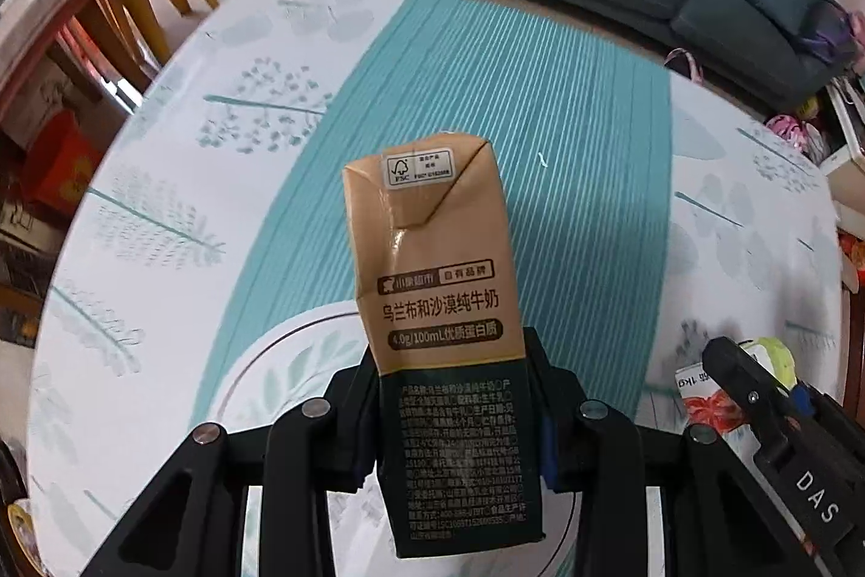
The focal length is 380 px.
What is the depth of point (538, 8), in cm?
115.8
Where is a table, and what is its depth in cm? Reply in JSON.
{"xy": [147, 229], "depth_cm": 18.2}
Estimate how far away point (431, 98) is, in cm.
22.0
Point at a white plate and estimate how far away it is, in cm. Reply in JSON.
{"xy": [281, 369], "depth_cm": 16.5}
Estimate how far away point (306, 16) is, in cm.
24.5
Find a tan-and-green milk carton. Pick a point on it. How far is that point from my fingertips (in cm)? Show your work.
Where the fingertips would meet: at (448, 342), depth: about 13.1 cm
Tan-and-green milk carton: at (445, 320), depth: about 8.5 cm
Ahead = object depth - fingertip depth = 8.5 - 13.1 = -4.6 cm
Right of the fingertips: about -0.1 cm
Down from the fingertips: about -1.8 cm
Straight-line distance = sqrt(ahead^2 + right^2 + down^2) = sqrt((-4.6)^2 + (-0.1)^2 + (-1.8)^2) = 4.9 cm
